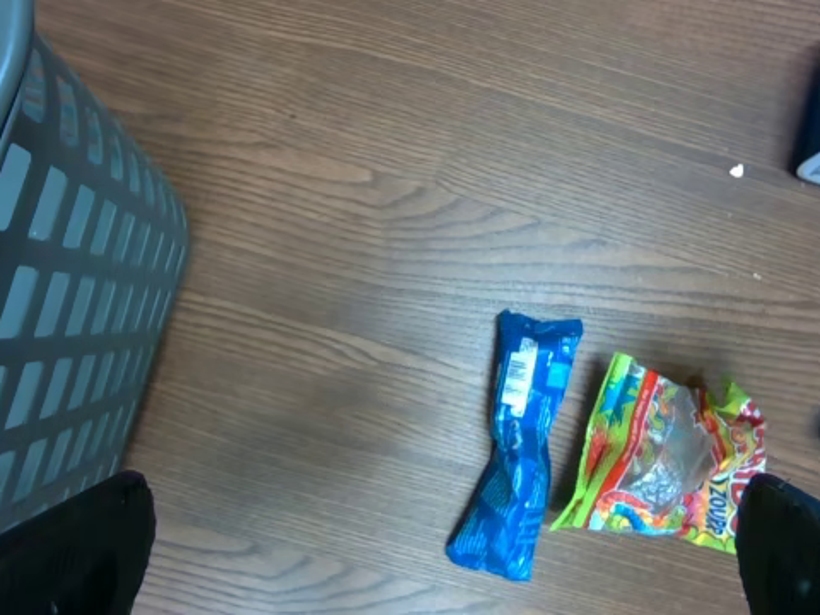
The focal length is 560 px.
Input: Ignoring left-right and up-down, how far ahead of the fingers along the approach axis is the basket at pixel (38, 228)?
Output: 12.3 centimetres
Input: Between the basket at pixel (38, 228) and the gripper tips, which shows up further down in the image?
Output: the gripper tips
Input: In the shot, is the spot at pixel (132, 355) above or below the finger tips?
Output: above
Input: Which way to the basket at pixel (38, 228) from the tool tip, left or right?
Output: left
